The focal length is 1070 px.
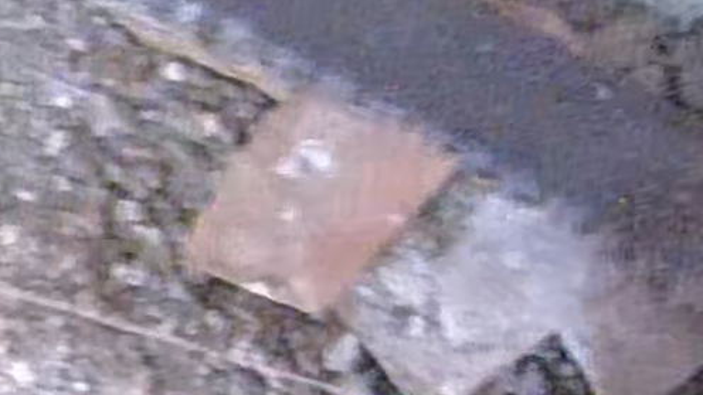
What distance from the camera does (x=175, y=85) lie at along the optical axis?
433mm

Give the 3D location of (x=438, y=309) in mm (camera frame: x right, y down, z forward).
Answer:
(36, 47, 450)

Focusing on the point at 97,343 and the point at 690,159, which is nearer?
the point at 97,343

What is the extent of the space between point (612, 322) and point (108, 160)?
217 mm

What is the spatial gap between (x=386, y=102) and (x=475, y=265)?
7.9cm

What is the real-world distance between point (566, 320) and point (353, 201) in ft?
0.34

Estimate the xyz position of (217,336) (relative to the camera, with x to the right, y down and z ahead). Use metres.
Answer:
(-0.053, 0.055, 0.423)

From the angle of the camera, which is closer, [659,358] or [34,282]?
[34,282]

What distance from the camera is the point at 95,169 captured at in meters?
0.42

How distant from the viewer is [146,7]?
403mm

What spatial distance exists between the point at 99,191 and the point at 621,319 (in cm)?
21.9

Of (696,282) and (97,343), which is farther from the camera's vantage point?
(696,282)

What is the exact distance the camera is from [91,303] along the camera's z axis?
1.343 ft

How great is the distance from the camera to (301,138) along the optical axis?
42.3 centimetres

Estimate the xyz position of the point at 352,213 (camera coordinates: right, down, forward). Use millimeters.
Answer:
(0, 6, 435)

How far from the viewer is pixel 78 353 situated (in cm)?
40.3

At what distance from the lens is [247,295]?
1.418 feet

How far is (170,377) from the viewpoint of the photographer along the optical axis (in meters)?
0.41

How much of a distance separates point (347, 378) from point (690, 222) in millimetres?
149

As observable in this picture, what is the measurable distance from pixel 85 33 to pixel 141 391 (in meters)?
0.14

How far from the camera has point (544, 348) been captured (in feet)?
1.51
